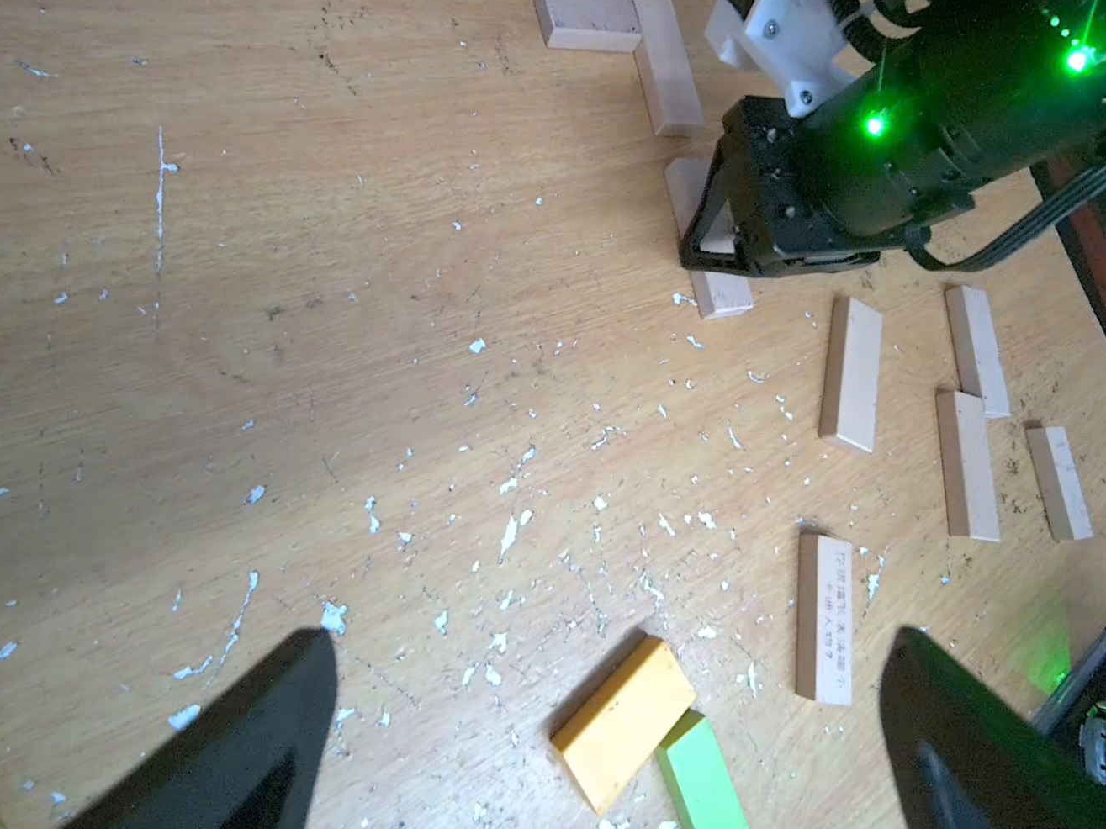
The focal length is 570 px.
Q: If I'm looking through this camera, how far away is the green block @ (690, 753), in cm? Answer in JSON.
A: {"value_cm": 24.8}
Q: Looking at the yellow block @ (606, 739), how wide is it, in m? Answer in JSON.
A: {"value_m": 0.033}
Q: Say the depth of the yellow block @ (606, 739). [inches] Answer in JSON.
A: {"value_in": 9.1}
